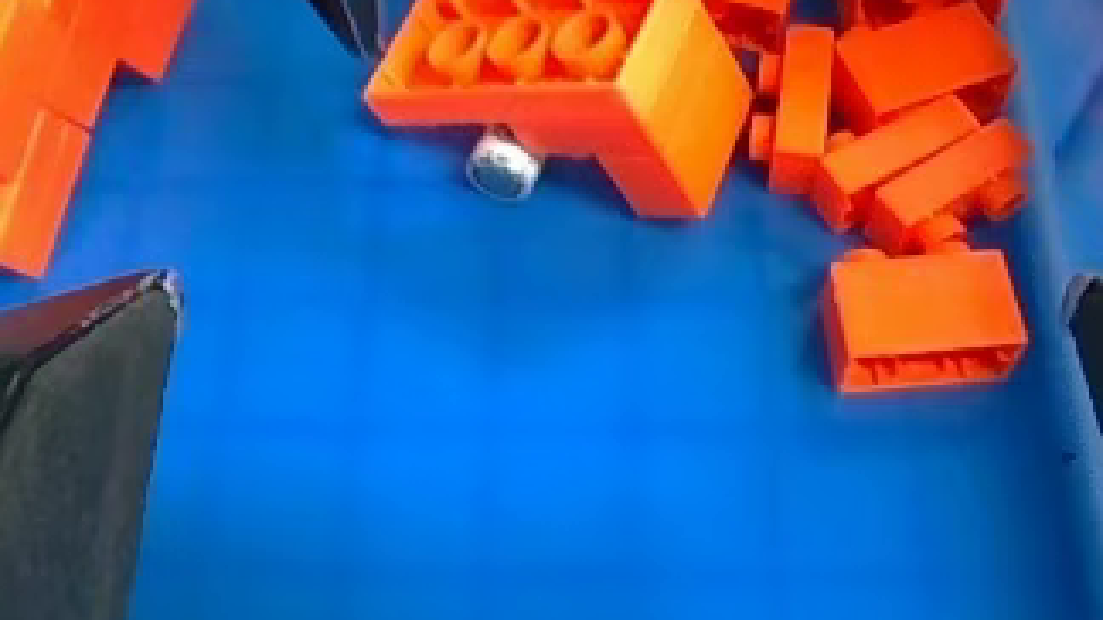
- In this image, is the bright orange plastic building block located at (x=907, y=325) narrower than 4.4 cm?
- Yes
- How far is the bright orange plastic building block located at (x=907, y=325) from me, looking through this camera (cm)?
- About 22.1 cm
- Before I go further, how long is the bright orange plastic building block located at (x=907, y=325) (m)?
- About 0.031 m
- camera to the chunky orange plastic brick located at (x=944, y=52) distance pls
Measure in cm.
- About 24.1 cm
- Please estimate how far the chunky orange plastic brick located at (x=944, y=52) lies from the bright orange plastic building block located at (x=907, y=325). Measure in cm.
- About 5.3 cm
